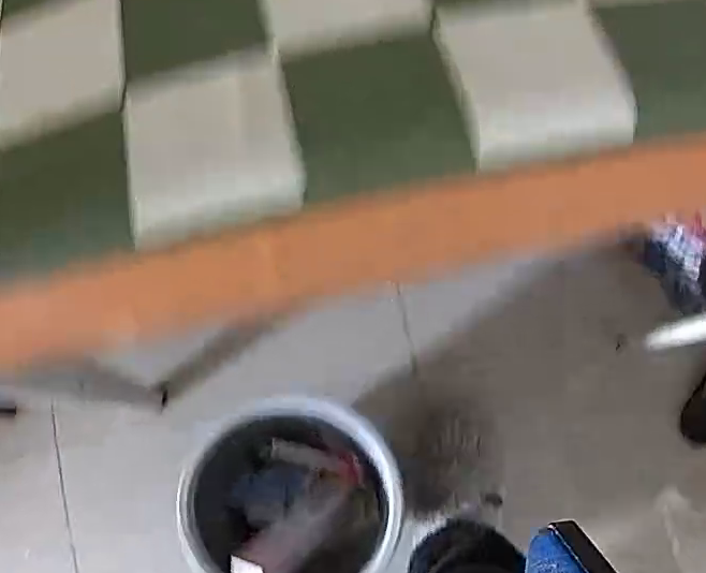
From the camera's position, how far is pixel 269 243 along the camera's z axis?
0.28 meters

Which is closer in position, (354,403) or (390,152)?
(390,152)

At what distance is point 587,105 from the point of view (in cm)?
27.3

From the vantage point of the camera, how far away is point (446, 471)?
3.103 ft

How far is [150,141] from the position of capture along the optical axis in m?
0.29

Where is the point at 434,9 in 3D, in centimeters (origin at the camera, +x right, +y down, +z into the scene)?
(4.1, -13.0, 29.2)

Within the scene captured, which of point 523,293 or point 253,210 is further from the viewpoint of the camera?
point 523,293

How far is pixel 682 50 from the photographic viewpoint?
0.912 ft

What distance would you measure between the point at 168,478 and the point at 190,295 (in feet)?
2.58

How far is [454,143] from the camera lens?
27.4cm

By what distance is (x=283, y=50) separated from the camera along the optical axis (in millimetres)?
293

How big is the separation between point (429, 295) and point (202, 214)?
76.5 cm

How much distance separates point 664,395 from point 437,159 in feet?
2.75

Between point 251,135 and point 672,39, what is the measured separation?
0.21m

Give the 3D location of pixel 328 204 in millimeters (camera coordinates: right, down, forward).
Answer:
(-10, -34, 275)

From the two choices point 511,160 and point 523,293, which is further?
point 523,293

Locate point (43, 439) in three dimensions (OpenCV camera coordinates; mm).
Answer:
(-519, 256, 1010)

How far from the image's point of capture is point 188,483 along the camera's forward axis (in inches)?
27.68

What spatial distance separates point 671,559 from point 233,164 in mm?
937

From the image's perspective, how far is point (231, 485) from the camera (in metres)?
0.81

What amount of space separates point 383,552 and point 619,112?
544 mm
